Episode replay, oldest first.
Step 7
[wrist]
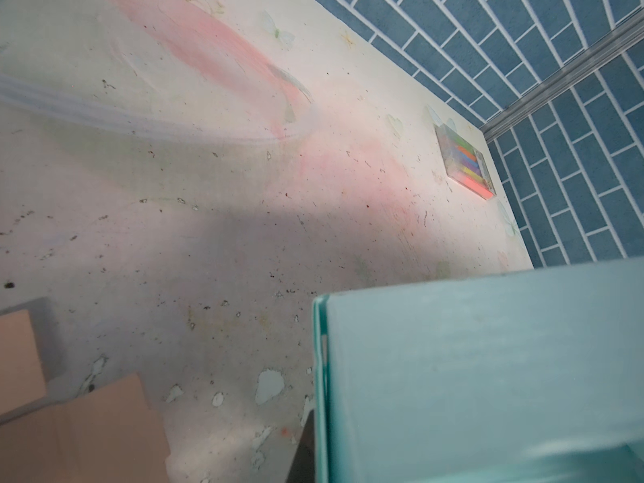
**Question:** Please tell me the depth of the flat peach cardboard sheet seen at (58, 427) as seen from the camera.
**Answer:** 0.113m.

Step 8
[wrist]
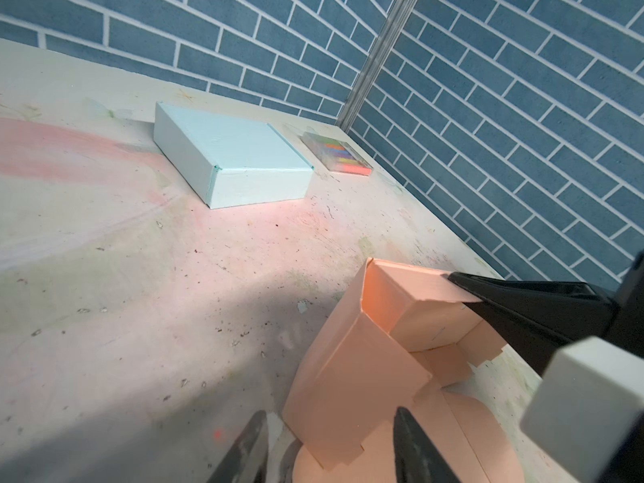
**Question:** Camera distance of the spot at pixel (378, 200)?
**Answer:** 0.549m.

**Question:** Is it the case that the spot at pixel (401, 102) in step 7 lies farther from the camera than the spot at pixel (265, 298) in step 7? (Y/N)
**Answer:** Y.

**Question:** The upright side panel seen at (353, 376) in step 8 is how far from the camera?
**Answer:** 0.130m.

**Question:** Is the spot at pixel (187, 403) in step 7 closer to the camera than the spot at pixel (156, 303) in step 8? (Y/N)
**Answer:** Y.

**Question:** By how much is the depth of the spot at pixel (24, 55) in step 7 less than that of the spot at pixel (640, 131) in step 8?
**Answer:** 0.337m.

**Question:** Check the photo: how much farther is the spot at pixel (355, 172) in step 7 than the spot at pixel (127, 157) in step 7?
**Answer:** 0.136m.

